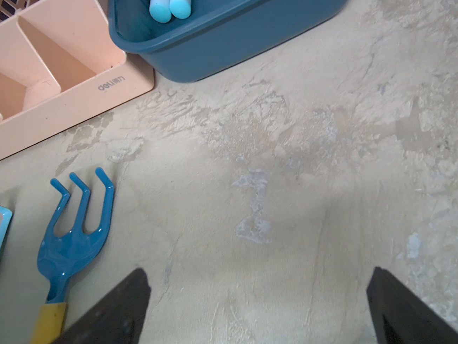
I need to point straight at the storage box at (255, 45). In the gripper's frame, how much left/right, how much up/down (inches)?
0.3 inches to the left, 2.8 inches up

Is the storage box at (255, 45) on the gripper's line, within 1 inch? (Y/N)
N

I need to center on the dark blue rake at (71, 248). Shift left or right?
left

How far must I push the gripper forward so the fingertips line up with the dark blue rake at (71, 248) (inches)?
4.1 inches

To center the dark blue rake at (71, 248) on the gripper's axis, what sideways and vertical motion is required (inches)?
7.3 inches to the left, 3.6 inches down

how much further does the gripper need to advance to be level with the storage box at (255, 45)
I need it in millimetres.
187 millimetres

